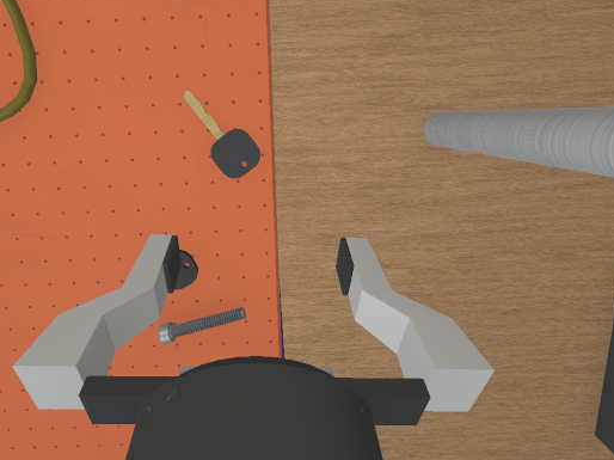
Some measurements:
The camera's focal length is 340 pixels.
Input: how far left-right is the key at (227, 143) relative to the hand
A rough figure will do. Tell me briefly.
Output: Estimate: 0.02 meters to the left.
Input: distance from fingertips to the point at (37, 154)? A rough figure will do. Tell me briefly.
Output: Approximately 0.16 meters.
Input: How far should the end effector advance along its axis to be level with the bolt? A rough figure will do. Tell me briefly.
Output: Approximately 0.03 meters.
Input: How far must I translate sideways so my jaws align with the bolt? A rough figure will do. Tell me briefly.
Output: Maybe 0.04 meters to the left.
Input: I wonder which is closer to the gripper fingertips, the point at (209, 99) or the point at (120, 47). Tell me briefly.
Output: Go with the point at (209, 99).
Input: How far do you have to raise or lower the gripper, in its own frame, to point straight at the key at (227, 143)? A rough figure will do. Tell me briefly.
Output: Just 0.02 meters up.
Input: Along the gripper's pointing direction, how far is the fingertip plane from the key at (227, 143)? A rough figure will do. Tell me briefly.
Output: Approx. 0.07 meters.
